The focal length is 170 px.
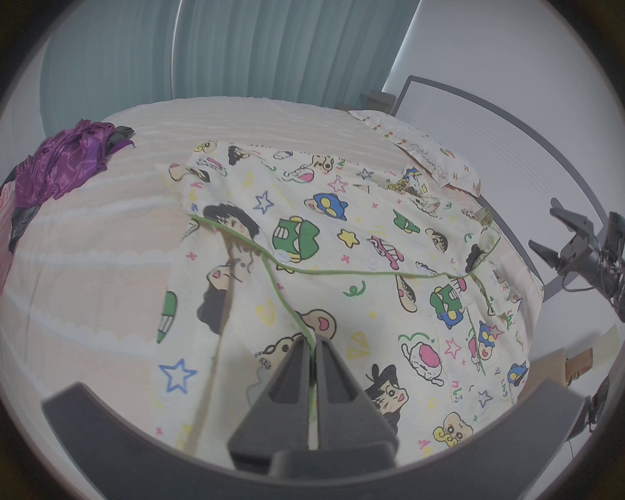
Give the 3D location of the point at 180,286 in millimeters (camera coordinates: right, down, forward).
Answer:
(-92, 26, 99)

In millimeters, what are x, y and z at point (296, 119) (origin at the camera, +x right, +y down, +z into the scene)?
(-52, -450, 490)

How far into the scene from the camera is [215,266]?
0.118 meters

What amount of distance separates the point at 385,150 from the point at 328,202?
456mm

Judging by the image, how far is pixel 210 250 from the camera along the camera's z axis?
5.06 inches

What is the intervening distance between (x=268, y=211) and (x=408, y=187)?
0.268 meters

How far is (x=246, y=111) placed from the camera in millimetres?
471

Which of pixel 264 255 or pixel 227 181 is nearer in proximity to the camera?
pixel 264 255

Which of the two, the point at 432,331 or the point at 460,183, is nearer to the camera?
the point at 432,331

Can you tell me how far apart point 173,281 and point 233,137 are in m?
0.329

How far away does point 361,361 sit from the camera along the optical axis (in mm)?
108

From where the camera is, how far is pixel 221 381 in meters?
0.079

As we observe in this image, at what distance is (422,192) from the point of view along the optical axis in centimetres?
30.6

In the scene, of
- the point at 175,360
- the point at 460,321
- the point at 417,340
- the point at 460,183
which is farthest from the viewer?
the point at 460,183

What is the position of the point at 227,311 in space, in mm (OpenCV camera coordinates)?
(-58, 42, 106)

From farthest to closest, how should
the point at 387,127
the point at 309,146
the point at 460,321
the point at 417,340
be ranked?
the point at 387,127, the point at 309,146, the point at 460,321, the point at 417,340

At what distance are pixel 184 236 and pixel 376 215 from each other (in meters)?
0.221

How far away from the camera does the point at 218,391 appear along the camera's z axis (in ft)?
0.247

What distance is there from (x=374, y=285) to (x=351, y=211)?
10.4cm

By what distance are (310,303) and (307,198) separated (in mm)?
133

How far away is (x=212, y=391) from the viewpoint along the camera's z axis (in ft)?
0.242

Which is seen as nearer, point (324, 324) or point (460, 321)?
point (324, 324)

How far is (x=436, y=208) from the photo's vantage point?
0.288 m
